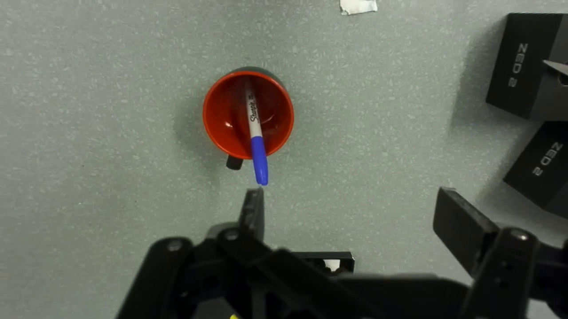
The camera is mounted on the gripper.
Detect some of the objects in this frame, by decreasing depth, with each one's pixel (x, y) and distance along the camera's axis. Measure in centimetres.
1. black plastic object: [346, 259], 47.5 cm
2. black ZED 2 box: [540, 173], 39.2 cm
3. red mug: [225, 121], 37.2 cm
4. black ZED 2 box: [521, 84], 33.9 cm
5. blue sharpie marker: [260, 162], 31.8 cm

